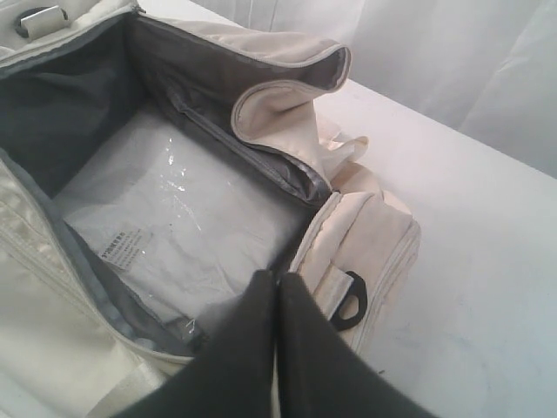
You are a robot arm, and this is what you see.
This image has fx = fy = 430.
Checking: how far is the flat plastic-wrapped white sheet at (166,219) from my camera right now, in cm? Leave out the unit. 42.4
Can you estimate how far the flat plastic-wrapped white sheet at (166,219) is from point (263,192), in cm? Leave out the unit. 10.6
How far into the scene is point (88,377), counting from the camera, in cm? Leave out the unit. 33.9
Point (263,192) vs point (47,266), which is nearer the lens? point (47,266)
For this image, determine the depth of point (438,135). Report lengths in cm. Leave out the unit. 69.8
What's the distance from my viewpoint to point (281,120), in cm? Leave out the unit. 50.1
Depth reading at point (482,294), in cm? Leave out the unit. 53.0
